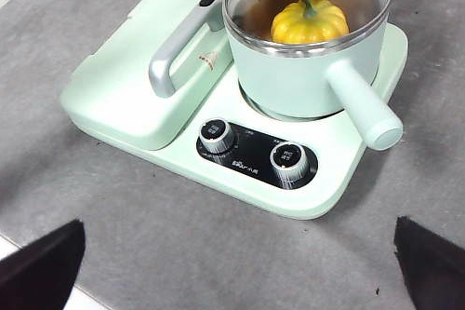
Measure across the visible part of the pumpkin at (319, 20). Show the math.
Physical span ~ 7.5 cm
Opposite edges: (273, 20), (346, 20)
Apparent span = 346 - 273 = 73 px
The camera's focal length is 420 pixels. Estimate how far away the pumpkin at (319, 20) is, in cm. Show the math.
Distance = focal length * physical span / apparent span = 420 * 7.5 / 73 = 43.2 cm
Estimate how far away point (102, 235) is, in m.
0.475
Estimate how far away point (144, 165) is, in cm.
52.1
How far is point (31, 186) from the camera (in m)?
0.548
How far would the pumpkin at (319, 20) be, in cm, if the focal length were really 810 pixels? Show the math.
Distance = focal length * physical span / apparent span = 810 * 7.5 / 73 = 83.2 cm
